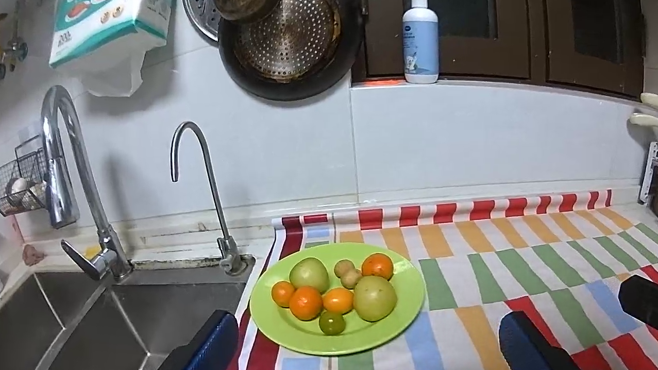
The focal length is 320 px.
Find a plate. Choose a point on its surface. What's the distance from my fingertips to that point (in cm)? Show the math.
Where the fingertips would meet: at (368, 305), depth ~ 13.1 cm
Plate: at (276, 322), depth ~ 34.5 cm
Ahead = object depth - fingertip depth = 34.5 - 13.1 = 21.4 cm
Right of the fingertips ~ -10.7 cm
Down from the fingertips ~ 8.1 cm
Total distance = sqrt(ahead**2 + right**2 + down**2) = sqrt(21.4**2 + (-10.7)**2 + 8.1**2) = 25.3 cm
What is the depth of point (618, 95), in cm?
55.9
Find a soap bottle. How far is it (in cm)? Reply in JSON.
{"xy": [419, 20], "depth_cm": 43.8}
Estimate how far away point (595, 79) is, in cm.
54.3
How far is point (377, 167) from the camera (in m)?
0.547
